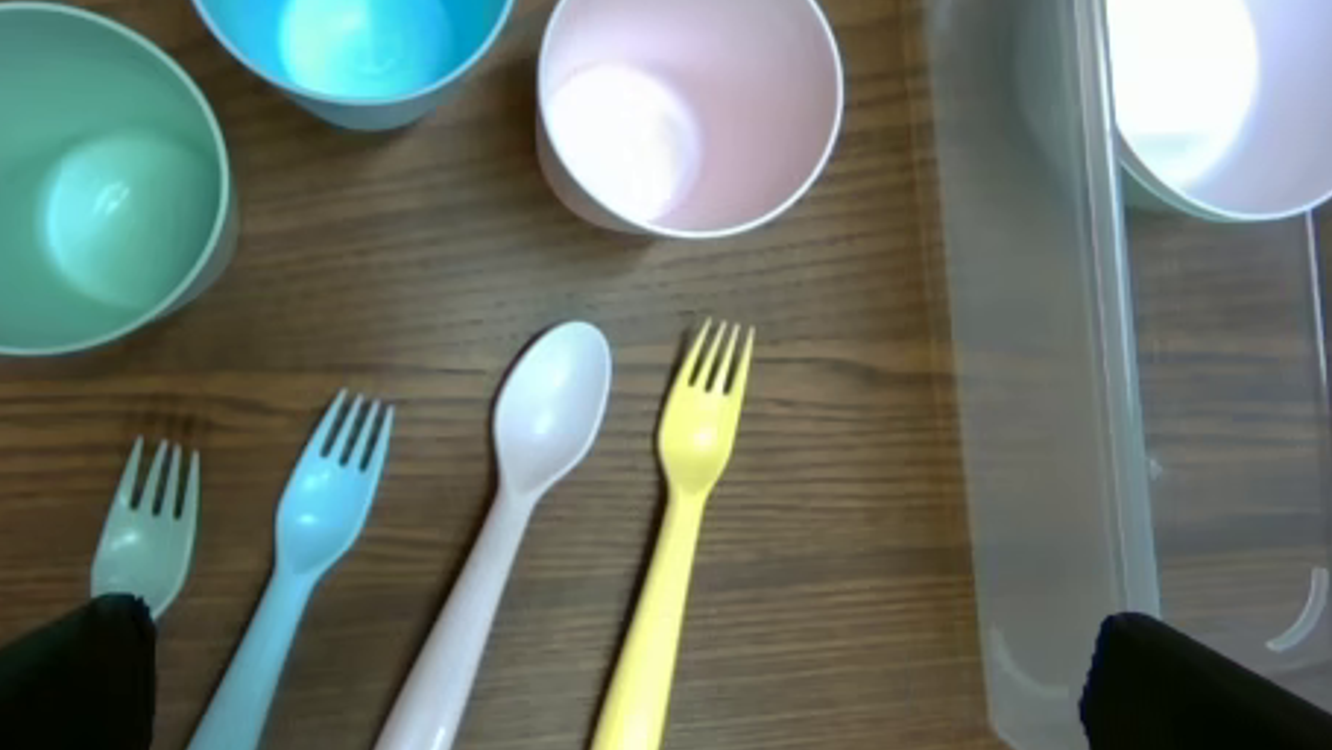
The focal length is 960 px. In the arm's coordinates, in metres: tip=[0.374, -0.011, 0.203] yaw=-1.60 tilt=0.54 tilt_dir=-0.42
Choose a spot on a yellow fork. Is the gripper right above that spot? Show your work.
Yellow fork: at (712, 379)
Where the gripper would land: (476, 437)
Gap right in the picture ≈ 0.076 m
Gap up in the picture ≈ 0.019 m
Picture right, in the arm's axes = (cos(yaw), sin(yaw)) = (cos(-1.60), sin(-1.60)) = (-0.029, -1.000)
Picture up, in the arm's axes = (-sin(yaw), cos(yaw)) = (1.000, -0.029)
Move = gap right × picture right + gap up × picture up = 0.076 × (-0.029, -1.000) + 0.019 × (1.000, -0.029) = (0.017, -0.077) m
Goal = tip + move = (0.374, -0.011) + (0.017, -0.077) = (0.391, -0.088) m
Distance to move = √(0.017² + (-0.077)²) = 0.079 m
Lined up (within 0.02 m)? 0.079 ≥ 0.02, so no
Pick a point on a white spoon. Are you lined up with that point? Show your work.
White spoon: at (548, 411)
Where the gripper would land: (476, 437)
Gap right in the picture ≈ 0.021 m
Gap up in the picture ≈ 0.010 m
Picture right, in the arm's axes = (cos(yaw), sin(yaw)) = (cos(-1.60), sin(-1.60)) = (-0.029, -1.000)
Picture up, in the arm's axes = (-sin(yaw), cos(yaw)) = (1.000, -0.029)
Move = gap right × picture right + gap up × picture up = 0.021 × (-0.029, -1.000) + 0.010 × (1.000, -0.029) = (0.009, -0.021) m
Goal = tip + move = (0.374, -0.011) + (0.009, -0.021) = (0.383, -0.032) m
Distance to move = √(0.009² + (-0.021)²) = 0.023 m
Lined up (within 0.02 m)? 0.023 ≥ 0.02, so no
